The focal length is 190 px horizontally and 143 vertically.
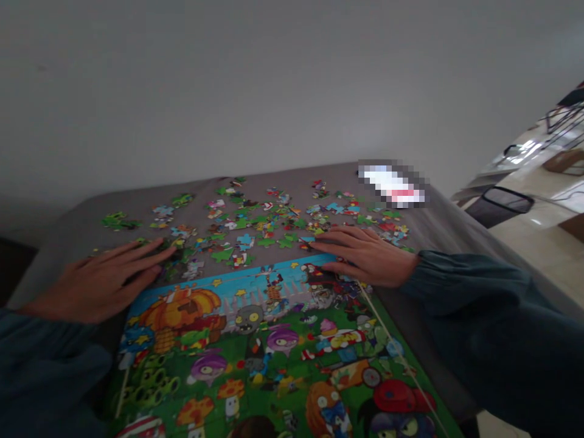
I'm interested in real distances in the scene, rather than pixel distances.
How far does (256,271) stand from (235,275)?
0.096ft

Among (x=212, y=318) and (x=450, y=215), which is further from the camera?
(x=450, y=215)

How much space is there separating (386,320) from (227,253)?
245mm

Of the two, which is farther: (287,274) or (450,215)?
(450,215)

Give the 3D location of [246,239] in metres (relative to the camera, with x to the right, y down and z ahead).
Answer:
(-0.073, 0.044, 0.323)

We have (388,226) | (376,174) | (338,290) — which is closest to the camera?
(338,290)

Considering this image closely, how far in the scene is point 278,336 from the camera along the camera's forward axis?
22.1cm

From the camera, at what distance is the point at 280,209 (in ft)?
1.212

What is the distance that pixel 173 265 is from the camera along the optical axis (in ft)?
0.971

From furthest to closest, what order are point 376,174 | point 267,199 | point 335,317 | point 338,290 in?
point 376,174 → point 267,199 → point 338,290 → point 335,317

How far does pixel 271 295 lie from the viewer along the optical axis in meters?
0.258

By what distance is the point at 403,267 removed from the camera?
0.730ft

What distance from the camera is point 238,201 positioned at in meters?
0.384

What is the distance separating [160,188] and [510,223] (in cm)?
229.3

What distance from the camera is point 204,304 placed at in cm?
24.9

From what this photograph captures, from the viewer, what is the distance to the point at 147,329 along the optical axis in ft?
0.768

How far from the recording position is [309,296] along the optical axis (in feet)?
0.835

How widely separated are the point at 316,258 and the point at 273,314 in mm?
111

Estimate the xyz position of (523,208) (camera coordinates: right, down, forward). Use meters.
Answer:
(1.189, -0.070, 0.911)

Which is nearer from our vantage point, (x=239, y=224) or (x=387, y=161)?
(x=239, y=224)

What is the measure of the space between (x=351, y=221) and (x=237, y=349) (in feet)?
0.916

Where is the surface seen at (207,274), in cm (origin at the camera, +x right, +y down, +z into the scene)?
(-11.7, 10.4, 28.4)

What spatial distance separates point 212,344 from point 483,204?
142.2 cm
